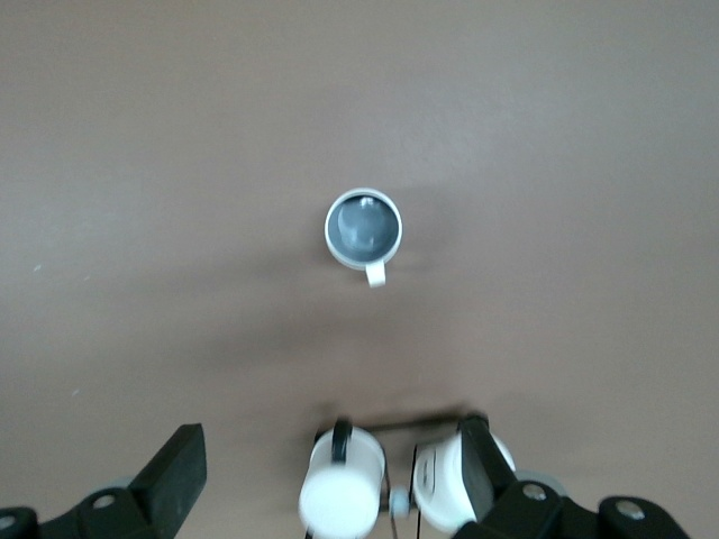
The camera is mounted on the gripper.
Query: Are the gripper fingertips closer than 90 centimetres to the cup at pixel x=340, y=491?
Result: yes
